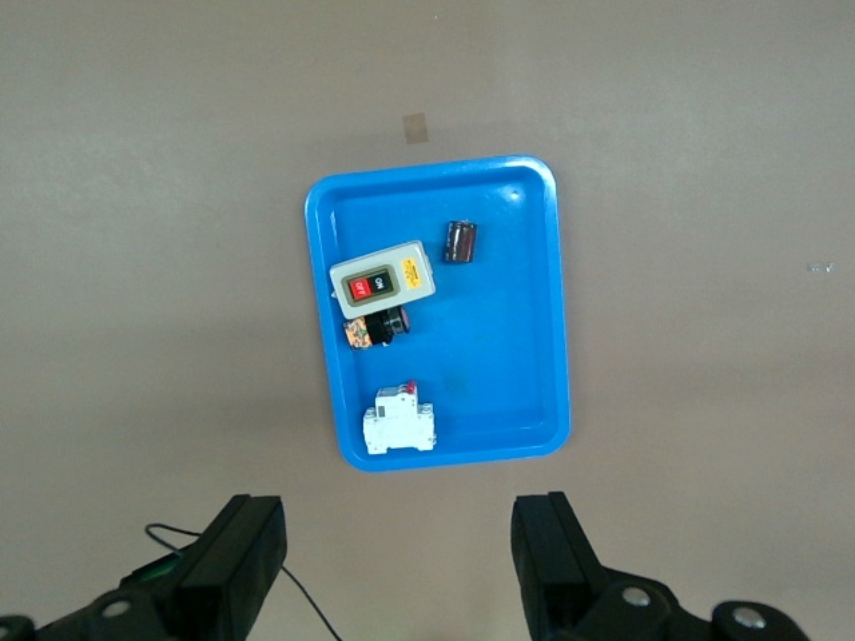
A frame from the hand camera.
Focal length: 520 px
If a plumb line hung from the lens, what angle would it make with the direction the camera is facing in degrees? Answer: 10
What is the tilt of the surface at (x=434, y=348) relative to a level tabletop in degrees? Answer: 0
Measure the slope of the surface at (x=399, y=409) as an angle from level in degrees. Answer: 4
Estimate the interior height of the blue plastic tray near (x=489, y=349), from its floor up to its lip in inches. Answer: 1.3
